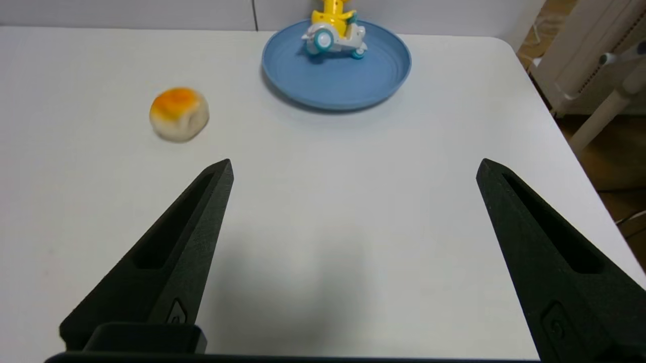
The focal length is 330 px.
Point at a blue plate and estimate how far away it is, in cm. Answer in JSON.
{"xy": [328, 81], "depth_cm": 44.5}
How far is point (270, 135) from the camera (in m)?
0.39
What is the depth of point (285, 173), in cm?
35.4
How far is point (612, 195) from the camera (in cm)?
118.3
